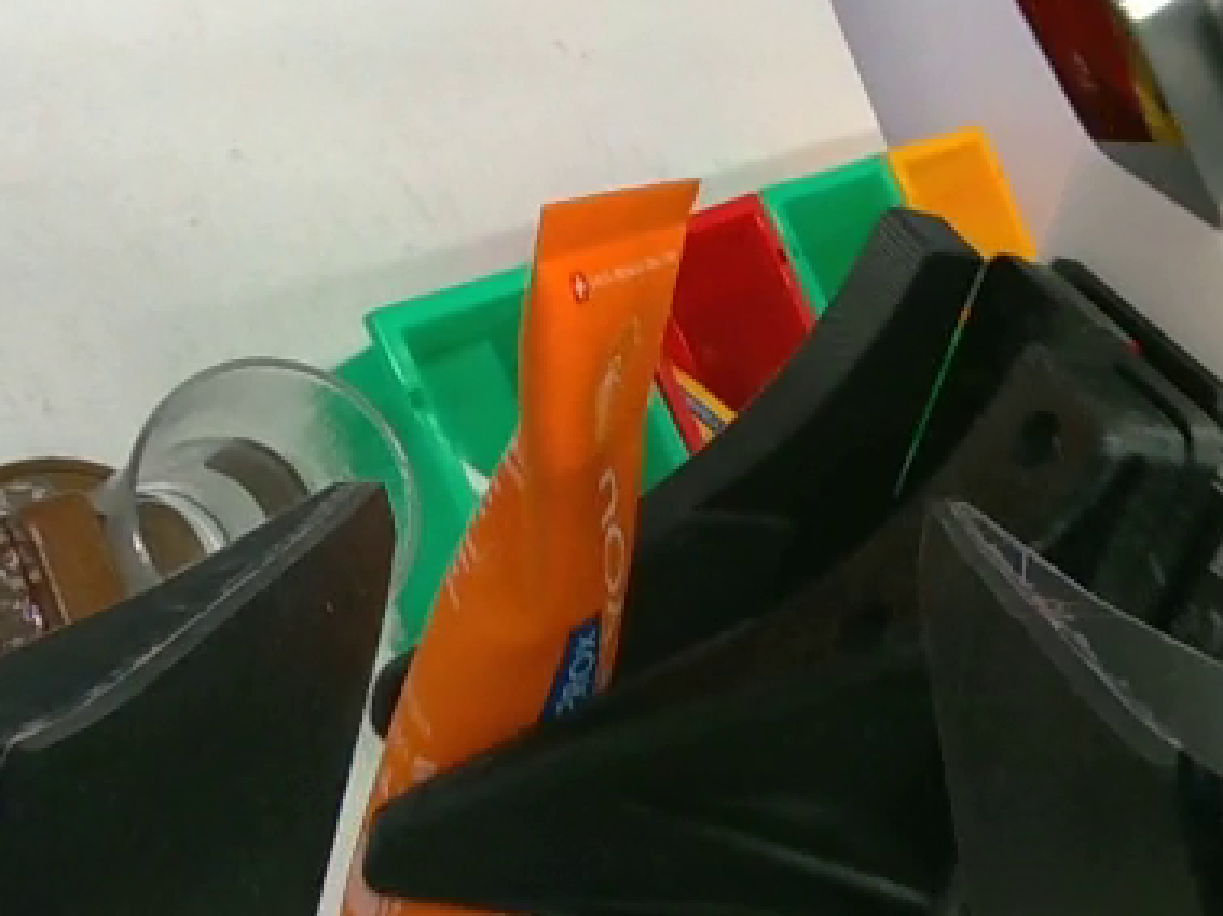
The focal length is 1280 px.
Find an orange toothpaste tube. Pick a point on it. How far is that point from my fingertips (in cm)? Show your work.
Where the fingertips would meet: pixel (649, 520), depth ≈ 14.9 cm
Orange toothpaste tube: pixel (522, 632), depth ≈ 17.2 cm
Forward = object depth − fingertip depth = 17.2 − 14.9 = 2.3 cm
Right of the fingertips ≈ -1.8 cm
Down from the fingertips ≈ 1.8 cm
Total distance = √(forward² + right² + down²) = √(2.3² + (-1.8)² + 1.8²) = 3.4 cm
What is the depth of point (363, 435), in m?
0.374
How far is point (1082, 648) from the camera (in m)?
0.096
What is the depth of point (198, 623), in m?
0.100
